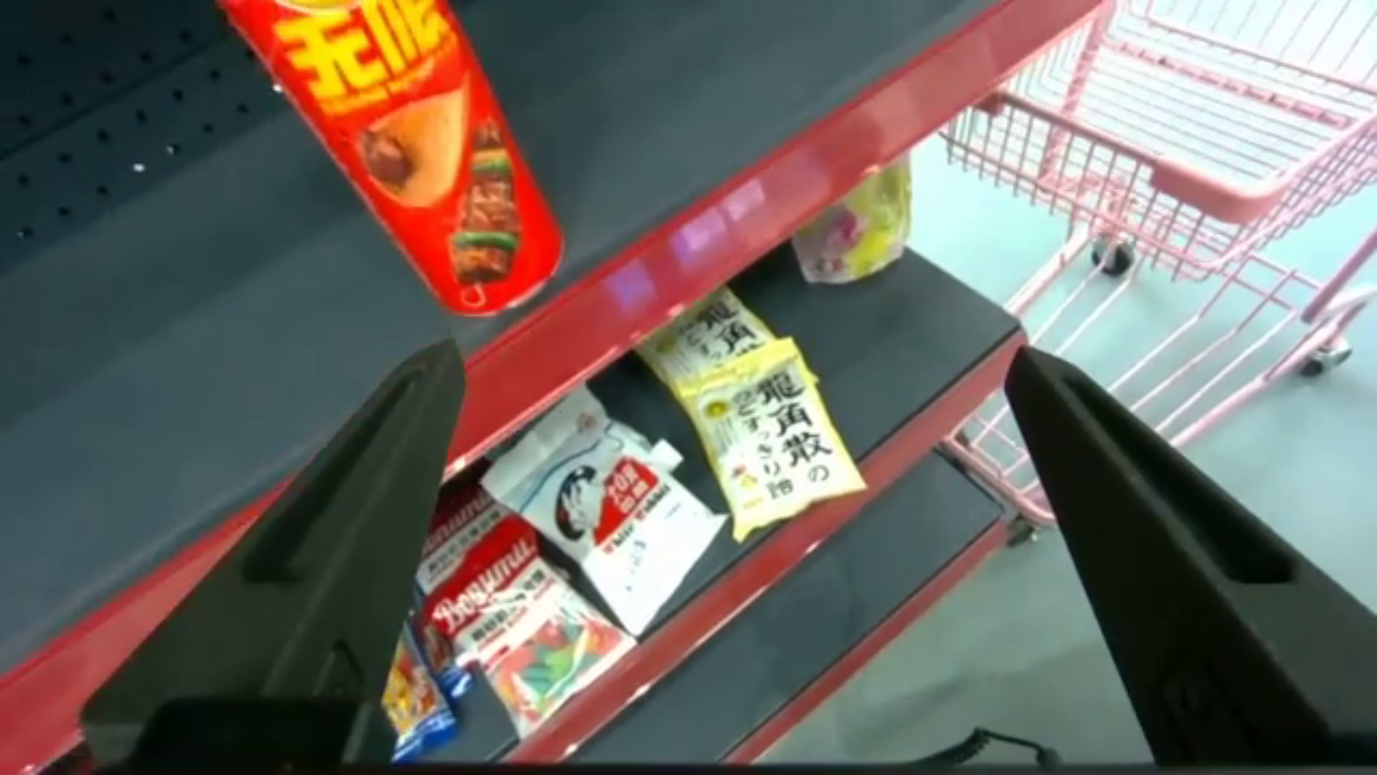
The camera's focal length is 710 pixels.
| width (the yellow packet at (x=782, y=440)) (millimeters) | 124 |
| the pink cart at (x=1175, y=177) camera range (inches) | 22 |
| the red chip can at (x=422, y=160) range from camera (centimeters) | 26 |
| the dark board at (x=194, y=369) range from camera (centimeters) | 36 |
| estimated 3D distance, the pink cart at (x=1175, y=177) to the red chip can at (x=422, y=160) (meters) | 0.57 |
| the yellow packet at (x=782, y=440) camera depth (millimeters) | 701 |
